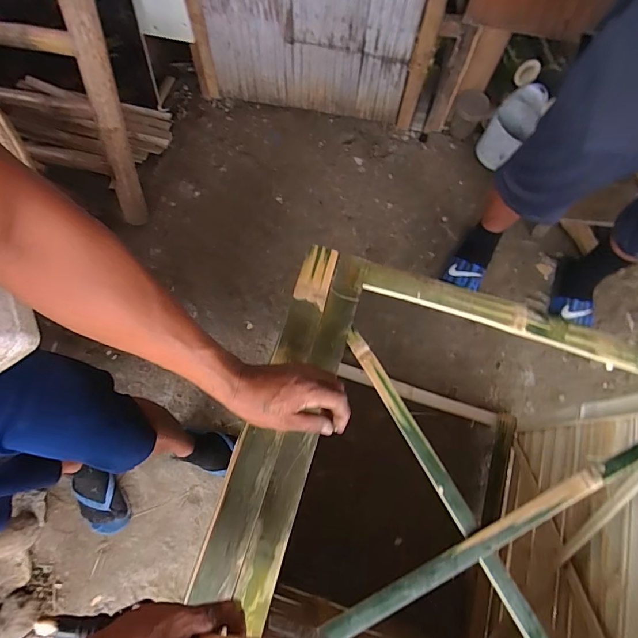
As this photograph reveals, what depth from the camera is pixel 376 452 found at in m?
1.118

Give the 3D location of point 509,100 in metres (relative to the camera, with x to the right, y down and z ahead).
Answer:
(0.661, -0.756, 1.403)

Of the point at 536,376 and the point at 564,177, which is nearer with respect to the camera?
the point at 564,177

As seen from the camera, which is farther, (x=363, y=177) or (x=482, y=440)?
(x=363, y=177)

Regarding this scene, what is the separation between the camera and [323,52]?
1.314m

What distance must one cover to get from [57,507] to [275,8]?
60.63 inches

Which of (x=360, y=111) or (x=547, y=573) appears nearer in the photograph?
(x=547, y=573)

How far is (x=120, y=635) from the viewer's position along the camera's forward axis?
309 mm

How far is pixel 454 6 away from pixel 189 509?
1.626 m

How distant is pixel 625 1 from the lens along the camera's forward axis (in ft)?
1.957

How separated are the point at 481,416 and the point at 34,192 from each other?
3.780ft

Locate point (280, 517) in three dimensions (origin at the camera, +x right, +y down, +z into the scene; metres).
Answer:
(-0.044, 0.227, 0.463)

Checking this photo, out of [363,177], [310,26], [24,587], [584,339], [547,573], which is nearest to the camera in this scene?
[584,339]

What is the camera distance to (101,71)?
1036mm

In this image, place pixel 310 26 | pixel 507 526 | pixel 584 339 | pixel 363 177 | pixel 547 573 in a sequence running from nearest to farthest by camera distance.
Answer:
pixel 507 526 → pixel 584 339 → pixel 547 573 → pixel 310 26 → pixel 363 177

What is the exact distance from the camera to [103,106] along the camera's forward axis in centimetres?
108.3

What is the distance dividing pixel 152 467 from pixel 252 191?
0.947 meters

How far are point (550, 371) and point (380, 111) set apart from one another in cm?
106.5

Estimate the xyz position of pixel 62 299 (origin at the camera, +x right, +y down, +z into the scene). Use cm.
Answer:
(-19.6, -1.5, 31.0)

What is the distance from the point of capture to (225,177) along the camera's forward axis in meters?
1.465

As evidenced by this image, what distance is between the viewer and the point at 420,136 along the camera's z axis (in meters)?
1.523

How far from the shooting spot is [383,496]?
1093 mm

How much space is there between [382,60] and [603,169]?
33.08 inches
